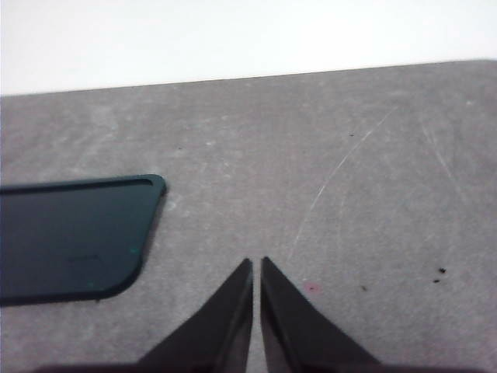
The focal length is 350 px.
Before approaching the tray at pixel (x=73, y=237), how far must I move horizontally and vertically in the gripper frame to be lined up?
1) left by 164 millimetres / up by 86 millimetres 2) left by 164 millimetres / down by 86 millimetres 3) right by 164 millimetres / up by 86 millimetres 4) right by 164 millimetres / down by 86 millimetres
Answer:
2
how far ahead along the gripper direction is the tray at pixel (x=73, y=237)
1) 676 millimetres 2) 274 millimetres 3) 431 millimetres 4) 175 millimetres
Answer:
4
